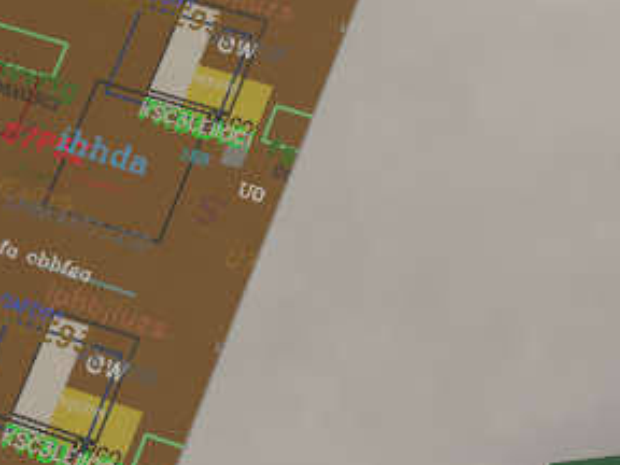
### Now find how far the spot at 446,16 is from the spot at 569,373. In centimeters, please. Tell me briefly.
Close to 20.6cm.

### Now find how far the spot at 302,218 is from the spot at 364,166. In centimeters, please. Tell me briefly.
Close to 4.2cm.

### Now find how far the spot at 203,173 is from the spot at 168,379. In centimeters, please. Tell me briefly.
Close to 21.5cm.

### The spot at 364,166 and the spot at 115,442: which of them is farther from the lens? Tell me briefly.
I think the spot at 115,442.

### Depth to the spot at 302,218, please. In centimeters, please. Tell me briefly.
About 78.0cm.

